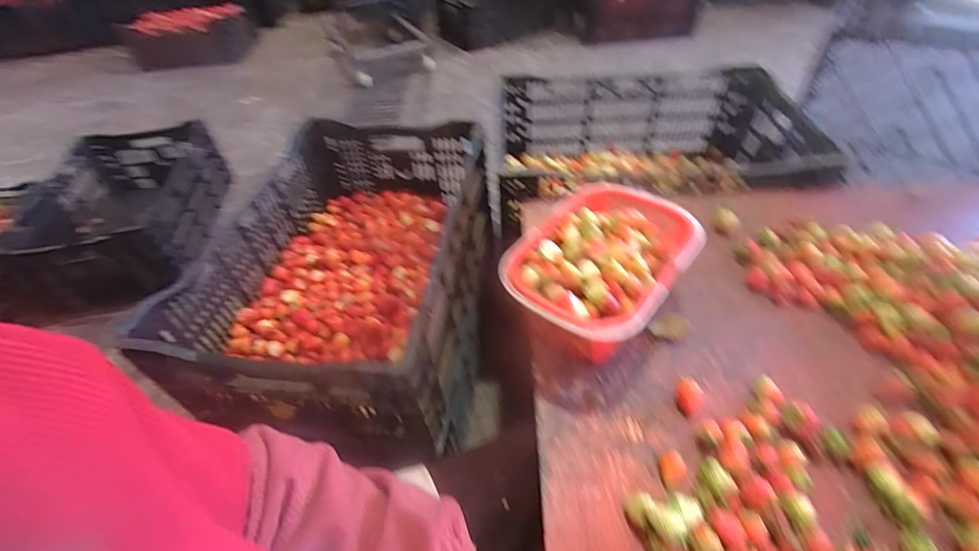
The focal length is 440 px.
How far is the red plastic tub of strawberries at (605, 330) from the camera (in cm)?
57.0
